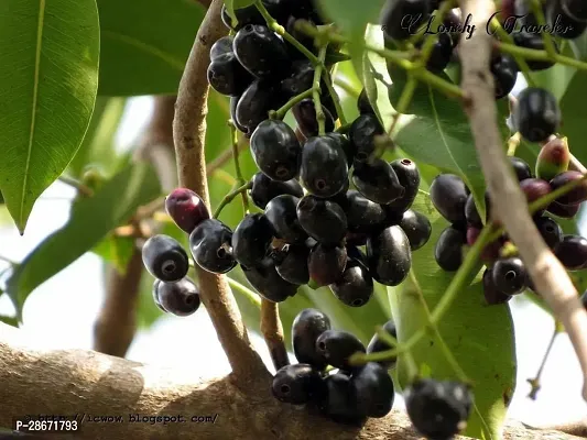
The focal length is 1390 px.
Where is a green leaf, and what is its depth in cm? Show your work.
Pixel: (84, 229)
Endpoints: (9, 294), (152, 169)
Apparent size = sqrt((152 - 9)**2 + (294 - 169)**2) = 190 px
Physical size ~ 10.0 cm
Distance from the camera = focal length * physical size / apparent size = 1390 * 10.0 / 190 = 73.2 cm
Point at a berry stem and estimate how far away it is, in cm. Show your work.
Pixel: (238, 166)
Endpoints: (230, 121), (246, 215)
Apparent size = sqrt((246 - 230)**2 + (215 - 121)**2) = 95 px
Physical size ~ 3.9 cm
Distance from the camera = focal length * physical size / apparent size = 1390 * 3.9 / 95 = 57.1 cm
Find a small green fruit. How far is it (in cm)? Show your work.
Pixel: (553, 158)
Endpoints: (542, 178), (565, 138)
Apparent size = sqrt((565 - 542)**2 + (178 - 138)**2) = 46 px
Physical size ~ 1.7 cm
Distance from the camera = focal length * physical size / apparent size = 1390 * 1.7 / 46 = 51.4 cm
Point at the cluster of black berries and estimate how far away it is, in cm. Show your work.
Pixel: (337, 382)
Endpoints: (292, 338), (389, 410)
Apparent size = sqrt((389 - 292)**2 + (410 - 338)**2) = 121 px
Physical size ~ 4.9 cm
Distance from the camera = focal length * physical size / apparent size = 1390 * 4.9 / 121 = 56.3 cm
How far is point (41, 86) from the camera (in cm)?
58.4
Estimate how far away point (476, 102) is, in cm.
37.7
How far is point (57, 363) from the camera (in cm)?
56.5
